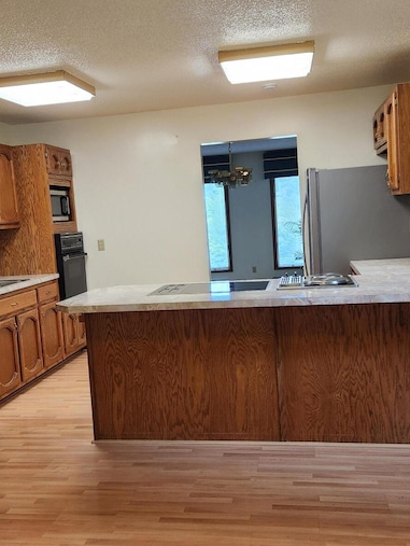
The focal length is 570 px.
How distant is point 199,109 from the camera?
5.58 meters

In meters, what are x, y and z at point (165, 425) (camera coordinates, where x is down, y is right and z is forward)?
(0.91, -0.24, 3.40)

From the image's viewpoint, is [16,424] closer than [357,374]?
No

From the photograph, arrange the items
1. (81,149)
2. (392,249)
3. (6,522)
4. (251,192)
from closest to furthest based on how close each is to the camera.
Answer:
(6,522) → (392,249) → (81,149) → (251,192)

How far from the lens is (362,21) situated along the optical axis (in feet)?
10.9

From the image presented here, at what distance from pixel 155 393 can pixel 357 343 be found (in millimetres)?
1190

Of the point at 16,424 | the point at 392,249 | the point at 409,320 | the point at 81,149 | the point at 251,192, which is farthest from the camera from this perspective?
the point at 251,192

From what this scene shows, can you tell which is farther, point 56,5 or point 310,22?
point 310,22

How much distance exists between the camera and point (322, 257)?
477 cm

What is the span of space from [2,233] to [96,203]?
1.01m

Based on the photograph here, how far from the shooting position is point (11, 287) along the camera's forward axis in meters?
4.45

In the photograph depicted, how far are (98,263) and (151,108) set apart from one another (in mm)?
1651

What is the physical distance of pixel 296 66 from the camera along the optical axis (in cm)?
387

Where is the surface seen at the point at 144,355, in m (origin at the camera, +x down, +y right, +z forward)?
(0.49, -0.36, 3.36)

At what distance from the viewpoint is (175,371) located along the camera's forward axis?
131 inches

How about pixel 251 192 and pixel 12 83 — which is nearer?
pixel 12 83

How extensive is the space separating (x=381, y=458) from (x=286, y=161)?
22.1ft

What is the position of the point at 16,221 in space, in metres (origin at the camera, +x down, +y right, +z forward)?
(-0.48, -1.74, 5.23)

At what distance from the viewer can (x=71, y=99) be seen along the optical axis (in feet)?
14.4

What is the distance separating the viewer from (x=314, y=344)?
125 inches

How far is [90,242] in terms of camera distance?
5.94 m

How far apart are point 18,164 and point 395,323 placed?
3674 millimetres

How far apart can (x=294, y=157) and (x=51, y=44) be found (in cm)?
619
